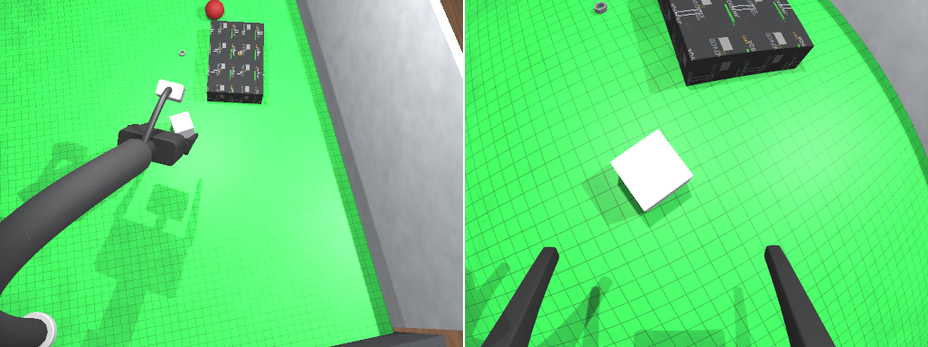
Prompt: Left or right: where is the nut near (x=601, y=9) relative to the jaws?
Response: left

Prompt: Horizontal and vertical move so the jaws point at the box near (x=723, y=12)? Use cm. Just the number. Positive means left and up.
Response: (-6.2, 12.5)

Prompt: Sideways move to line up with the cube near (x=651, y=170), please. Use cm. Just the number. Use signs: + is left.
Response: 1.0

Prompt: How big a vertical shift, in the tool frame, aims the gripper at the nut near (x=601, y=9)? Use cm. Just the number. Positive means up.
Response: 13.6

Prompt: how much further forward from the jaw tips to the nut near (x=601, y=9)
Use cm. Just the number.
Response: 26.9

